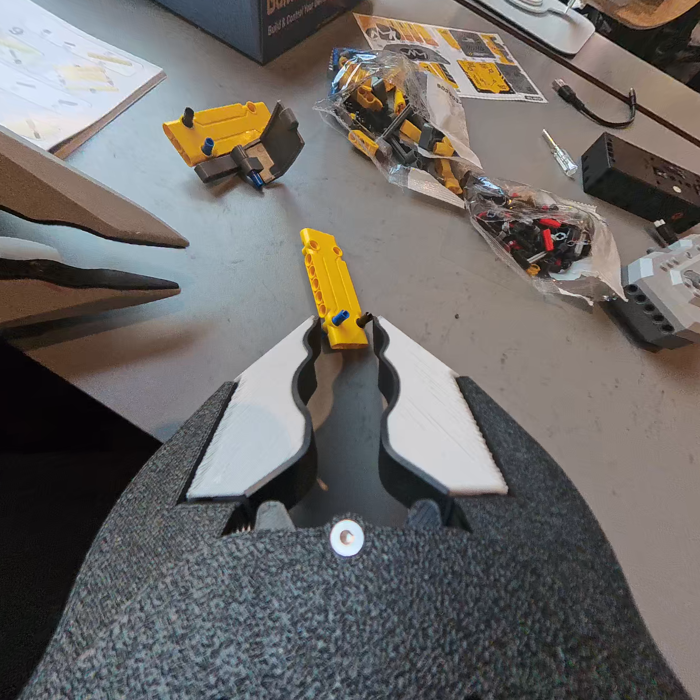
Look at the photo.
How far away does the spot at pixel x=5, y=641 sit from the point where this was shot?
~14.7 cm
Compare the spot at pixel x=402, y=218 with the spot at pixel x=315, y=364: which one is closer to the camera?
the spot at pixel x=315, y=364
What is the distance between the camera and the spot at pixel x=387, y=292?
~18.1 cm
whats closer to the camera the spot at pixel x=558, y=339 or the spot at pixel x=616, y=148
the spot at pixel x=558, y=339
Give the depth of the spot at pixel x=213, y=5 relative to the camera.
~22.0 cm
